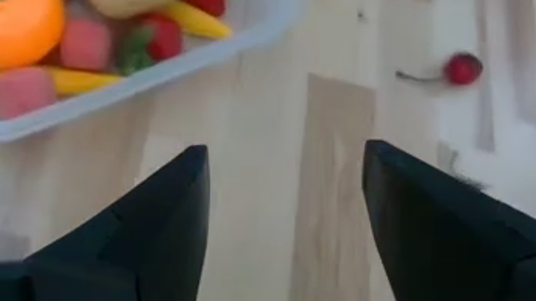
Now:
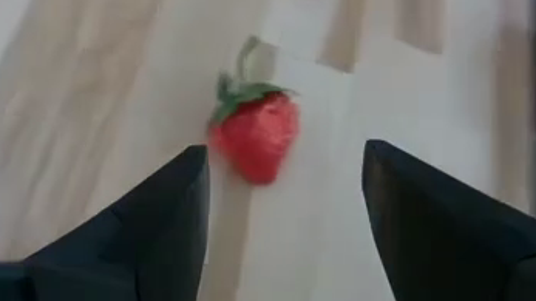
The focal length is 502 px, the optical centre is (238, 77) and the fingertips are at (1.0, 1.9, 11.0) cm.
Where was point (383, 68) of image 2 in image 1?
[513, 144]
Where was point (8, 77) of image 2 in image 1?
[305, 198]
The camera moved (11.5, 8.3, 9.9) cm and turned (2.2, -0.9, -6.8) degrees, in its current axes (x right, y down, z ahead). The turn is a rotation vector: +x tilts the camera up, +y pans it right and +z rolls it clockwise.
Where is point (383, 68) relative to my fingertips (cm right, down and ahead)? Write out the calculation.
Same point in image 1: (513, 144)
Lens distortion: small
With the camera's turn undone = (513, 144) rotated by (-2.2, 0.9, 6.8) degrees = (514, 198)
Disparity in x = 514 - 383 = 131 px
Pixels from centre = 514 - 238 = 276 px
Depth = (focal length * move right - pixels from centre * move ahead) / disparity = (502 * 11.5 - 276 * 9.9) / 131 = (5773 - 2732.4) / 131 = 3040.6 / 131 = 23.2 cm
Right of the camera = (x - centre x) * depth / focal length = (383 - 238) * 23.2 / 502 = 6.7 cm
Down from the camera = (y - centre y) * depth / focal length = (68 - 77) * 23.2 / 502 = -0.4 cm
From the fingertips = (right, down, depth) - fingertips = (6.7, -0.4, 23.2) - (1.0, 1.9, 11.0) = (5.7, -2.3, 12.2) cm
Would the fingertips close on that exact spot? no
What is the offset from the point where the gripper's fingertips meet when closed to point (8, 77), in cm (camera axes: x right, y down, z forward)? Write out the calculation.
Same point in image 1: (305, 198)
Lens distortion: small
With the camera's turn undone = (305, 198) rotated by (-2.2, 0.9, 6.8) degrees = (298, 226)
Disparity in x = 298 - 8 = 290 px
Pixels from centre = 298 - 238 = 60 px
Depth = (focal length * move right - pixels from centre * move ahead) / disparity = (502 * 11.5 - 60 * 9.9) / 290 = (5773 - 594) / 290 = 5179 / 290 = 17.9 cm
Right of the camera = (x - centre x) * depth / focal length = (8 - 238) * 17.9 / 502 = -8.2 cm
Down from the camera = (y - centre y) * depth / focal length = (77 - 77) * 17.9 / 502 = 0.0 cm
From the fingertips = (right, down, depth) - fingertips = (-8.2, 0.0, 17.9) - (1.0, 1.9, 11.0) = (-9.2, -1.9, 6.9) cm
Would the fingertips close on that exact spot? no
